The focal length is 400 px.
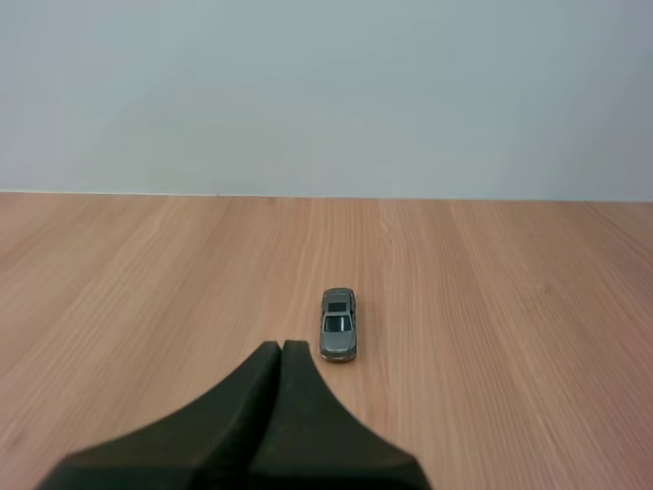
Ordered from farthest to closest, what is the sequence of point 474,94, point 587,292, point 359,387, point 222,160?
point 222,160 > point 474,94 > point 587,292 > point 359,387

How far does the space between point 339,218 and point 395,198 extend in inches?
3.18

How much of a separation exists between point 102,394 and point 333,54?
0.35 m

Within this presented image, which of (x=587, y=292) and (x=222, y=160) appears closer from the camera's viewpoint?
(x=587, y=292)

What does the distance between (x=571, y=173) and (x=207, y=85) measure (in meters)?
0.41

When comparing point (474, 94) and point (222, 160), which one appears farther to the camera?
point (222, 160)

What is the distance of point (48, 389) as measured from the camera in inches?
10.53

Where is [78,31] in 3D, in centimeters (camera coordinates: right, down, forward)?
(-26.0, -22.5, 40.7)

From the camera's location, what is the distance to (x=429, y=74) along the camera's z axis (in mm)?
393

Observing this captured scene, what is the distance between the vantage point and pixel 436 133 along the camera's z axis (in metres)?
0.43

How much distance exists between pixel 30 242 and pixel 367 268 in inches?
14.15

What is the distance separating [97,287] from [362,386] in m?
0.26

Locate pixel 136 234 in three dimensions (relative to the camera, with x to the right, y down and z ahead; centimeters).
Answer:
(-20.9, -1.5, 42.7)

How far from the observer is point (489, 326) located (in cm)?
30.6

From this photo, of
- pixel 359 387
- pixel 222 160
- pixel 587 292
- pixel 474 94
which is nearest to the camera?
pixel 359 387

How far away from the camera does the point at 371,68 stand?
0.40 m

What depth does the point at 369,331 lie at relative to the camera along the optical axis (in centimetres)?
30.5

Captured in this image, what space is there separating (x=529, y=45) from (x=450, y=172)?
0.14 m

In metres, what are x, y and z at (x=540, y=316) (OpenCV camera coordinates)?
(0.166, 0.054, 0.312)

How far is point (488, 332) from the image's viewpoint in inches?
11.82

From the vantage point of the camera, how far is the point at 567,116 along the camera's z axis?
15.84 inches

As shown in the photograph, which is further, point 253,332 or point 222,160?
point 222,160

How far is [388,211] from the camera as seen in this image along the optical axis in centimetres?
45.3
